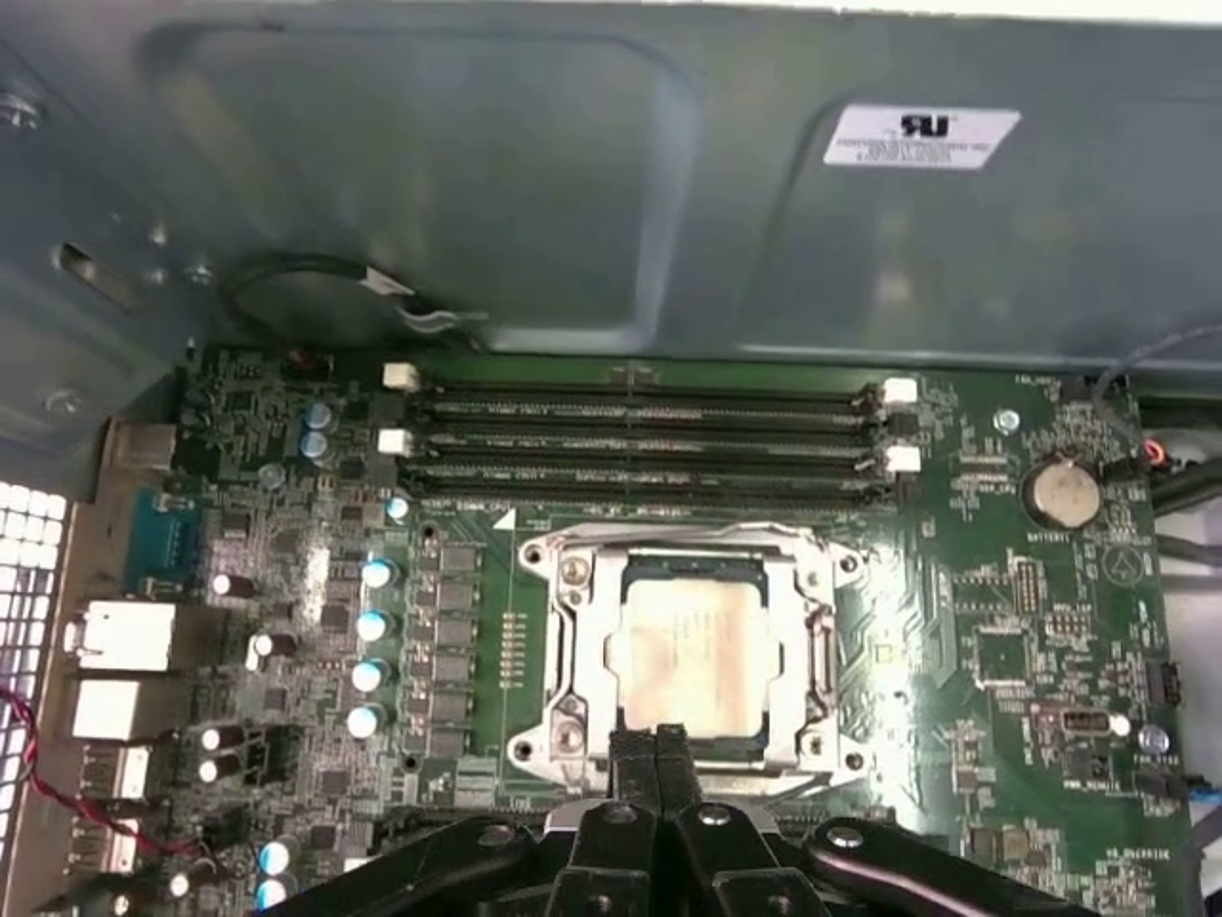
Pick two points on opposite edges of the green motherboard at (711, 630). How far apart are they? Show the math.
True size ≈ 27.7 cm
Endpoints: (232, 614), (1166, 646)
Apparent size = sqrt((1166 - 232)^2 + (646 - 614)^2) = 935 px
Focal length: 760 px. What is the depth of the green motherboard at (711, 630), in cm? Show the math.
Distance from the camera = focal length * true size / apparent size = 760 * 27.7 / 935 = 22.5 cm
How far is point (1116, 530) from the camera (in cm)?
23.1
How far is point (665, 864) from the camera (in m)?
0.112
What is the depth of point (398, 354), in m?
0.241
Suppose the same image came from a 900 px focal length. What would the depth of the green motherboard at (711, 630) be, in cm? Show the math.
Distance from the camera = focal length * true size / apparent size = 900 * 27.7 / 935 = 26.7 cm
